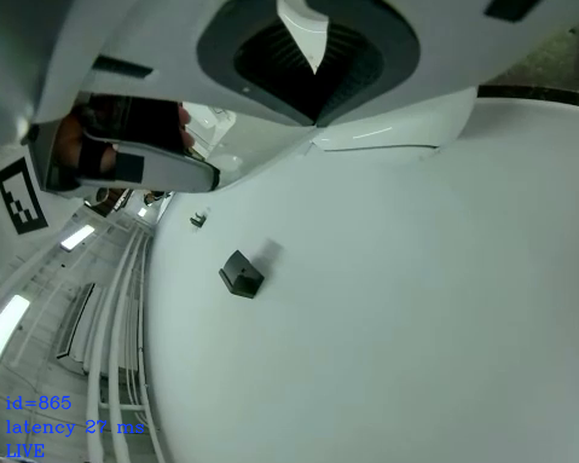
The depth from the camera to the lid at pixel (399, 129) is 22.7 centimeters.
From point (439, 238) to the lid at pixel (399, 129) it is 29.4 centimeters.
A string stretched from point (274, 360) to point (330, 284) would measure 31.1 centimeters.
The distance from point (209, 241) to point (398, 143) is 130.7 centimeters.
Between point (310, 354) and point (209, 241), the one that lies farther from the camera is point (209, 241).
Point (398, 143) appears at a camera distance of 24.8 centimeters.
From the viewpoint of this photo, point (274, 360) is 53.5 centimeters away.
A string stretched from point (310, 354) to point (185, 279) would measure 121.2 centimeters.
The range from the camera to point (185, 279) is 133.2 centimeters.
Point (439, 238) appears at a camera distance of 35.6 centimeters.
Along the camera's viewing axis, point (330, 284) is 52.0 centimeters out.
